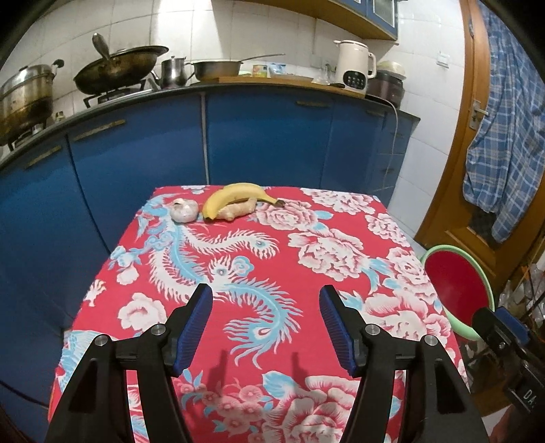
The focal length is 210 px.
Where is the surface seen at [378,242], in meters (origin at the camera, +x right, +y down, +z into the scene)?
(0.208, 0.018, 0.355)

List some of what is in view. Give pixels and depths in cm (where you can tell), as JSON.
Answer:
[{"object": "yellow banana", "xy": [235, 196], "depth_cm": 41.8}, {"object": "white kettle", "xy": [354, 64], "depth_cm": 67.7}, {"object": "wok", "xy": [115, 68]}, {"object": "garlic bulb", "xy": [184, 210], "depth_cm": 35.5}, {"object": "red flowered tablecloth", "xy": [306, 238], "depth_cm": 35.5}]

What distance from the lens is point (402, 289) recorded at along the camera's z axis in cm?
27.1

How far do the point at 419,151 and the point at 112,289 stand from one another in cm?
154.7

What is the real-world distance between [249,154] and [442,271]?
2.148 ft

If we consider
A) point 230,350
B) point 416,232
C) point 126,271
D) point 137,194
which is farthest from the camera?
point 416,232

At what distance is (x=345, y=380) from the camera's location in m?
0.175

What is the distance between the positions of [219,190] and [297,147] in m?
0.414

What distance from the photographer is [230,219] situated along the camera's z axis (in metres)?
0.376

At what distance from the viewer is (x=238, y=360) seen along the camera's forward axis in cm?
19.4

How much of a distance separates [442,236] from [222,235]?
1367 mm

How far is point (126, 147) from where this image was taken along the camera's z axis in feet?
1.376

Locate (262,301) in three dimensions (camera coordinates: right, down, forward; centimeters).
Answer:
(-0.7, 8.6, 25.7)

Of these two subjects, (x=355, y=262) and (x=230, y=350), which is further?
(x=355, y=262)

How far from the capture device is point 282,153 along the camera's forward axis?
68.0 centimetres

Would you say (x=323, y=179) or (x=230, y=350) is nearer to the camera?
(x=230, y=350)

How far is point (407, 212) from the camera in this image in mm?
1241

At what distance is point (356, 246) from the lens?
34.5cm
